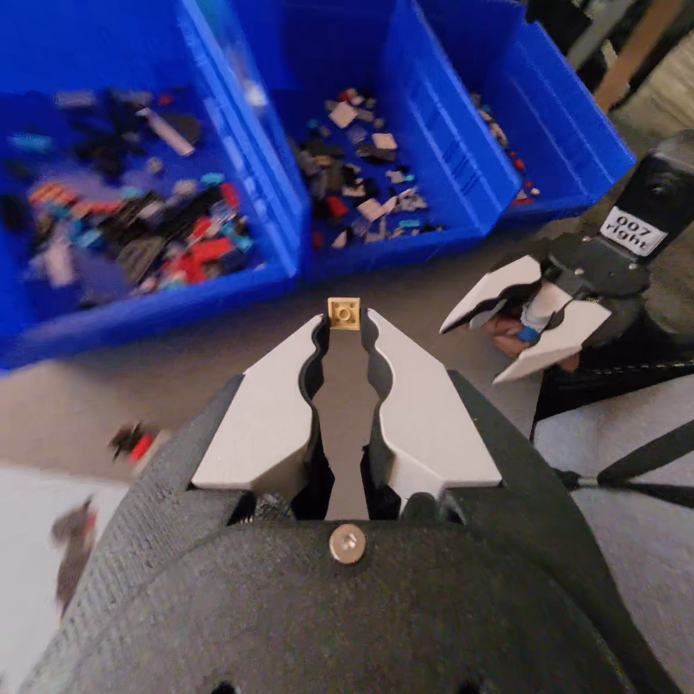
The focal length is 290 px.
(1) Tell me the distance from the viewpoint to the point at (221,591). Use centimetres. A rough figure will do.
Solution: 4 cm
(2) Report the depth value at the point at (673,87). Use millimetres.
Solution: 2927 mm
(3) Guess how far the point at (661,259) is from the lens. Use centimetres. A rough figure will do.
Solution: 187 cm
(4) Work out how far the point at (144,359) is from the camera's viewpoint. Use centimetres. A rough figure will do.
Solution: 23 cm
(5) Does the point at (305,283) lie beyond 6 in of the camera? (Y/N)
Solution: Y
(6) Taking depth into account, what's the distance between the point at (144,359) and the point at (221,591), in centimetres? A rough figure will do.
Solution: 24 cm
